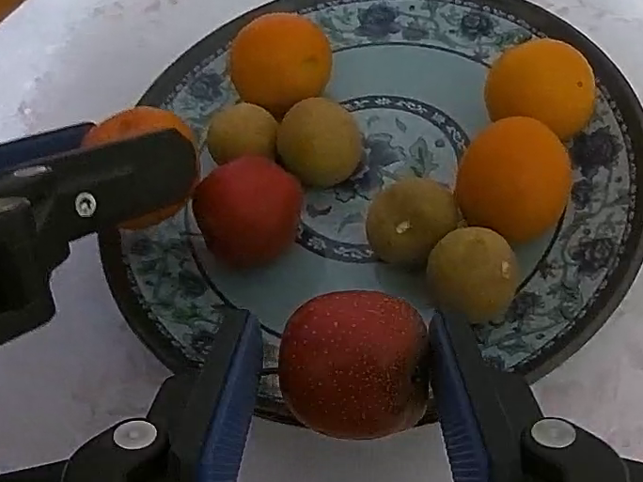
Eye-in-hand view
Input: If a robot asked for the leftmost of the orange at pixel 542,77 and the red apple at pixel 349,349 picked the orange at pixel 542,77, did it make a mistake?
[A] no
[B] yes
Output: [B]
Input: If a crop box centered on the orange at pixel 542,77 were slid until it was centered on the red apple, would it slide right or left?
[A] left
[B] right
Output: [A]
